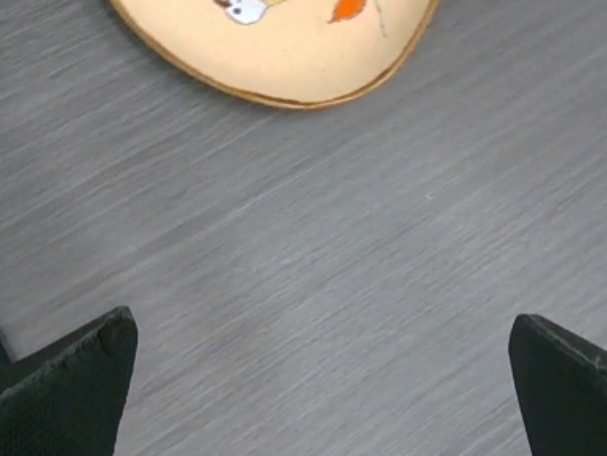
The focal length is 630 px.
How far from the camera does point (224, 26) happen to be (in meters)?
0.354

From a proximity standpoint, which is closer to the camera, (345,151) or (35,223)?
(35,223)

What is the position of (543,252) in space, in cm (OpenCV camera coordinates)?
(15.3, 1.5, 39.0)

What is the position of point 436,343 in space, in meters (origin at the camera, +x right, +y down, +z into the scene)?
(0.080, 0.069, 0.372)

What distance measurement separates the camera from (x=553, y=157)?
1.300 ft

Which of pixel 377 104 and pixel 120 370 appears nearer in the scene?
pixel 120 370

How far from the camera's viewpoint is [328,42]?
36.4cm

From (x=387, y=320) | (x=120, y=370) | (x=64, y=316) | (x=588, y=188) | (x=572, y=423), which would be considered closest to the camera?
(x=572, y=423)

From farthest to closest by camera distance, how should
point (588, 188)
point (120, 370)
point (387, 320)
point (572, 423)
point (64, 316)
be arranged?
point (588, 188) > point (387, 320) > point (64, 316) > point (120, 370) > point (572, 423)

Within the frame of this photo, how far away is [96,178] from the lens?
1.137ft

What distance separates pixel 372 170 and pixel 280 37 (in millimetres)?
93

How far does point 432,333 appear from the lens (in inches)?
14.64

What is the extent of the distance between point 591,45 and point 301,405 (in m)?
0.300

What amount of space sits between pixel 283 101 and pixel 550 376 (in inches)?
9.91

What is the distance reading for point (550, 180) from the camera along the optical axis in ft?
1.294

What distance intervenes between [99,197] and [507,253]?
0.242m

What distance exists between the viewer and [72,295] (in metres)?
0.339

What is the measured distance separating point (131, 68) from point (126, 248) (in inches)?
3.94

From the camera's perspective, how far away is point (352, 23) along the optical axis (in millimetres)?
368

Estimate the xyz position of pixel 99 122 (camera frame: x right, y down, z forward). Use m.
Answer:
(-0.110, -0.057, 0.349)

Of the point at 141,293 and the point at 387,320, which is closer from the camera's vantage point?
the point at 141,293

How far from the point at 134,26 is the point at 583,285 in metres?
0.309

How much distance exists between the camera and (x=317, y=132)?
370 millimetres
